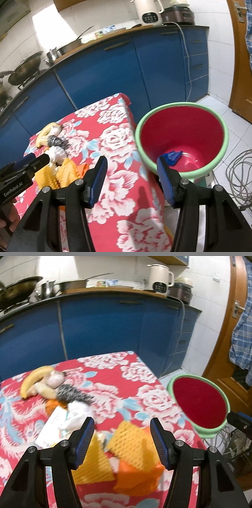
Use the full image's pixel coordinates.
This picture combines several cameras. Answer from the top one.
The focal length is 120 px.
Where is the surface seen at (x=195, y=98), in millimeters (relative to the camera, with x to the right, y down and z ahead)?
(691, -282, 1018)

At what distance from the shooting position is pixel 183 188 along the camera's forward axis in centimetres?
6.6

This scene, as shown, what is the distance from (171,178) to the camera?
0.259 feet

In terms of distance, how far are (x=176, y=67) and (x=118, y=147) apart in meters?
0.778

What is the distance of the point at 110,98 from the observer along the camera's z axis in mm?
482

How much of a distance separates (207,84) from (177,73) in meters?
0.502

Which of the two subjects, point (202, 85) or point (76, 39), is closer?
point (76, 39)

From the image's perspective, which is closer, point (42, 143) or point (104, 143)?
point (104, 143)

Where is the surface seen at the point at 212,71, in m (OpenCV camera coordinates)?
(0.846, -0.549, 0.862)

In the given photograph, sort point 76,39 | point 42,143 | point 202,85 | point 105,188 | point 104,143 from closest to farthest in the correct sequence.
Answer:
point 105,188 → point 104,143 → point 42,143 → point 76,39 → point 202,85

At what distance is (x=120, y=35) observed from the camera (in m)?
0.516

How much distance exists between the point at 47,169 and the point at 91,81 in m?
0.529

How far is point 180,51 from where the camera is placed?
68.5 cm

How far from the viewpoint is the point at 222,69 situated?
0.730m

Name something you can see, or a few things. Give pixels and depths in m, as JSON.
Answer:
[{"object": "red bin", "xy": [182, 140], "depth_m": 0.429}]

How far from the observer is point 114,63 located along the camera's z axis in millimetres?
603

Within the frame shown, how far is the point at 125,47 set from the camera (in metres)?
0.567

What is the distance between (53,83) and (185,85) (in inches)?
38.40
